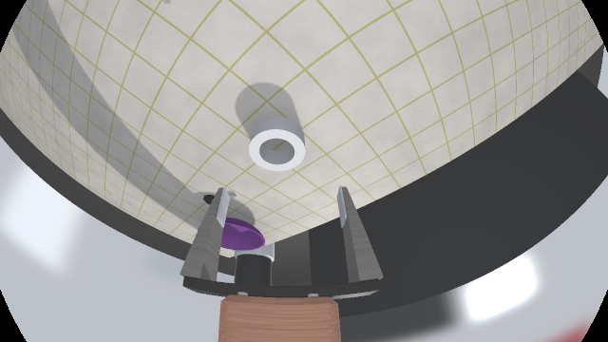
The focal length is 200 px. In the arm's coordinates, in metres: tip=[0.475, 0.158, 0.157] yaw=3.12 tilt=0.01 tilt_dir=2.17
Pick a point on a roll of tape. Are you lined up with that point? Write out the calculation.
Roll of tape: at (277, 131)
Going straight down, the gripper lands at: (284, 129)
Error right in the picture ≈ -0.004 m
Error up in the picture ≈ 0.012 m
Picture right, in the arm's axes = (cos(yaw), sin(yaw)) = (cos(3.12), sin(3.12)) = (-1.000, 0.022)
Picture up, in the arm's axes = (-sin(yaw), cos(yaw)) = (-0.022, -1.000)
Move = error right × picture right + error up × picture up = -0.004 × (-1.000, 0.022) + 0.012 × (-0.022, -1.000) = (0.004, -0.012) m
Goal = tip + move = (0.475, 0.158) + (0.004, -0.012) = (0.479, 0.146) m
Distance to move = √(0.004² + (-0.012)²) = 0.013 m
Lined up (within 0.02 m)? 0.013 < 0.02, so yes
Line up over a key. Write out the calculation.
Key: at (209, 198)
Going straight down, the gripper lands at: (284, 129)
Error right in the picture ≈ -0.110 m
Error up in the picture ≈ -0.106 m
Picture right, in the arm's axes = (cos(yaw), sin(yaw)) = (cos(3.12), sin(3.12)) = (-1.000, 0.022)
Picture up, in the arm's axes = (-sin(yaw), cos(yaw)) = (-0.022, -1.000)
Move = error right × picture right + error up × picture up = -0.110 × (-1.000, 0.022) + (-0.106) × (-0.022, -1.000) = (0.112, 0.104) m
Goal = tip + move = (0.475, 0.158) + (0.112, 0.104) = (0.587, 0.262) m
Distance to move = √(0.112² + 0.104²) = 0.153 m
Lined up before the move (within 0.02 m)? 0.153 ≥ 0.02, so no
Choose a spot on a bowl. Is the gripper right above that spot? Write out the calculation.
Bowl: at (240, 236)
Going straight down, the gripper lands at: (284, 129)
Error right in the picture ≈ -0.093 m
Error up in the picture ≈ -0.227 m
Picture right, in the arm's axes = (cos(yaw), sin(yaw)) = (cos(3.12), sin(3.12)) = (-1.000, 0.022)
Picture up, in the arm's axes = (-sin(yaw), cos(yaw)) = (-0.022, -1.000)
Move = error right × picture right + error up × picture up = -0.093 × (-1.000, 0.022) + (-0.227) × (-0.022, -1.000) = (0.098, 0.225) m
Goal = tip + move = (0.475, 0.158) + (0.098, 0.225) = (0.573, 0.383) m
Distance to move = √(0.098² + 0.225²) = 0.245 m
Lined up (within 0.02 m)? 0.245 ≥ 0.02, so no
